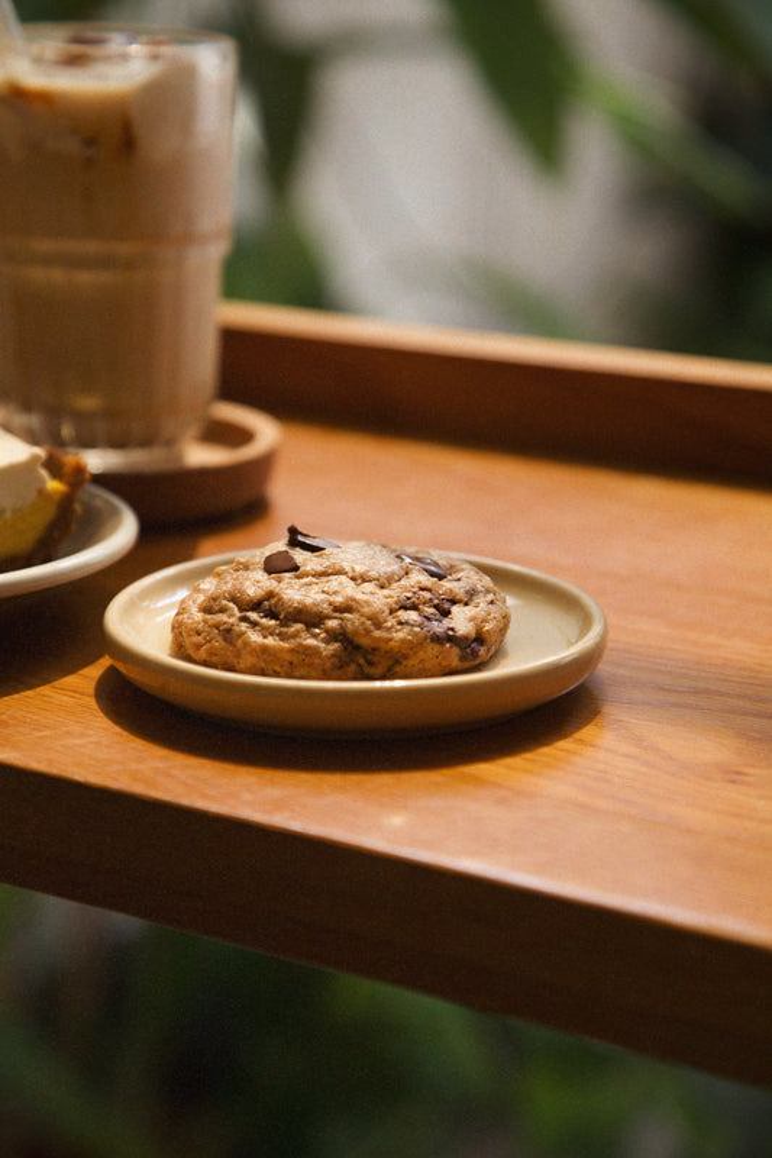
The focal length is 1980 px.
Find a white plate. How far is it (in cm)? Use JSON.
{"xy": [365, 705], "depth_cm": 51.3}
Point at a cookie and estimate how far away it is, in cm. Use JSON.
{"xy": [341, 612], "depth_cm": 53.9}
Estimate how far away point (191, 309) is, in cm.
75.6
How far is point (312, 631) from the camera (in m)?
0.536
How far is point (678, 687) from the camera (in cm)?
58.4
